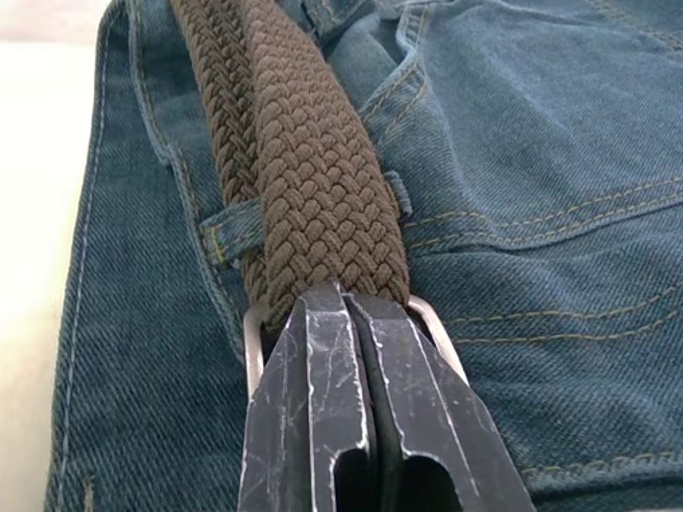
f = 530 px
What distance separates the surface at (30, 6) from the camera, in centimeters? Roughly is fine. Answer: roughly 21cm
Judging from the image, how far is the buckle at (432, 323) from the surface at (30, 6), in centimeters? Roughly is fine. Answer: roughly 22cm
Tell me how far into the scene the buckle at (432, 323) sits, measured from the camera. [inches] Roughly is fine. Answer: roughly 4in
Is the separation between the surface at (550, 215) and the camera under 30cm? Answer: yes
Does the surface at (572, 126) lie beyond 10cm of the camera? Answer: yes
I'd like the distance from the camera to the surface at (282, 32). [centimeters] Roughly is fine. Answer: roughly 13cm
